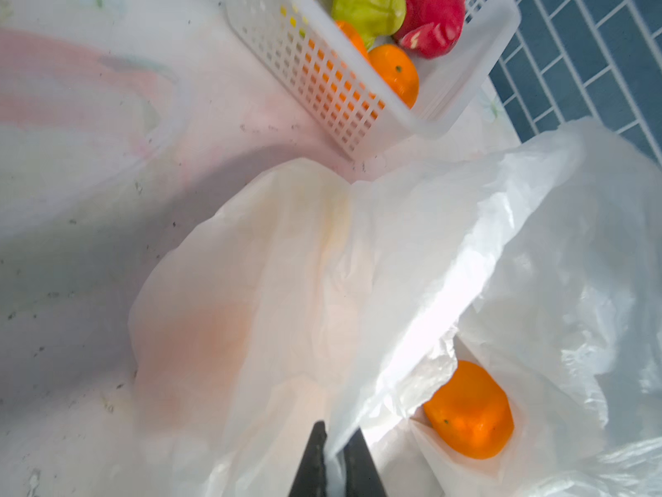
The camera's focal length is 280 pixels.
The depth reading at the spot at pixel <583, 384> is seventeen centimetres.
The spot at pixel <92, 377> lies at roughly eighteen centimetres from the camera.
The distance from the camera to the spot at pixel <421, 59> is forty-one centimetres.
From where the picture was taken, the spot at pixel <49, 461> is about sixteen centimetres away.
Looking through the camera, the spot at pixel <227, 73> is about twenty-nine centimetres away.
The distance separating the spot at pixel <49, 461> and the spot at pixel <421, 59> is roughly fifty-three centimetres.
